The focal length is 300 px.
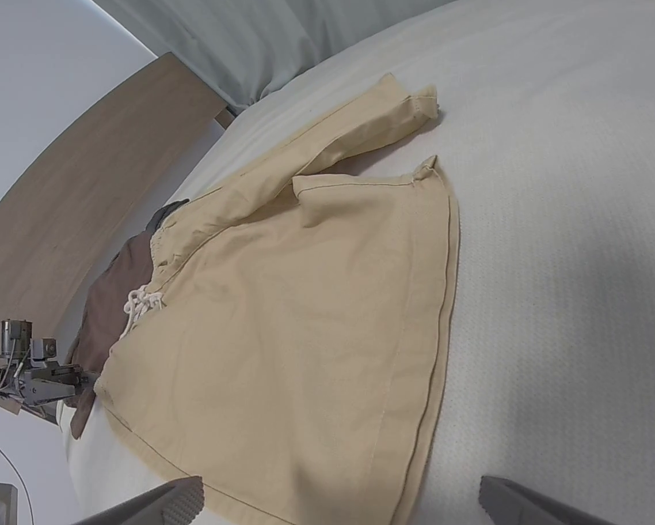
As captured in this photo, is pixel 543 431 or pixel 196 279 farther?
pixel 196 279

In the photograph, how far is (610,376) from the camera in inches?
2.86

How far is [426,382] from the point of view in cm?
11.2

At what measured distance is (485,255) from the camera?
13.8 cm

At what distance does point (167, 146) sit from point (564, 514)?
4.634ft

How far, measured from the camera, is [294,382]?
0.15 metres

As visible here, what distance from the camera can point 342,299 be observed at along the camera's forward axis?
0.17 metres

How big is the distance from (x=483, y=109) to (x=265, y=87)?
51.79 inches

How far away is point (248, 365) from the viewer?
0.590 ft

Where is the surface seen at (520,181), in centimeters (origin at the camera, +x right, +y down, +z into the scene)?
(10.8, -5.0, 15.3)

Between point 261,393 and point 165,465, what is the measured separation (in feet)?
0.37

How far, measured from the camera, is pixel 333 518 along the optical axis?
0.09m

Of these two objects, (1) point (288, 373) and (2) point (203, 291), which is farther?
(2) point (203, 291)

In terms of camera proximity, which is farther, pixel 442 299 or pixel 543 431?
pixel 442 299

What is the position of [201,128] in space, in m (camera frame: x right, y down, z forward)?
(-0.549, -0.607, 1.262)

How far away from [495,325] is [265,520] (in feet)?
0.47

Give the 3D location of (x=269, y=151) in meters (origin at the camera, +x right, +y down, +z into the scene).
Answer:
(-0.099, -0.192, 0.510)

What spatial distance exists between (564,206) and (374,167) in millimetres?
159

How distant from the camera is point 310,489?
10.5 cm

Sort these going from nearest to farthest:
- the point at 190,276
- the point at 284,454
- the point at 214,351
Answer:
the point at 284,454 → the point at 214,351 → the point at 190,276

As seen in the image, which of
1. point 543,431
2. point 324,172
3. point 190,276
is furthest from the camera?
point 190,276

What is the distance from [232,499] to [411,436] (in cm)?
11.0

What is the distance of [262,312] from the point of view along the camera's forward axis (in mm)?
200
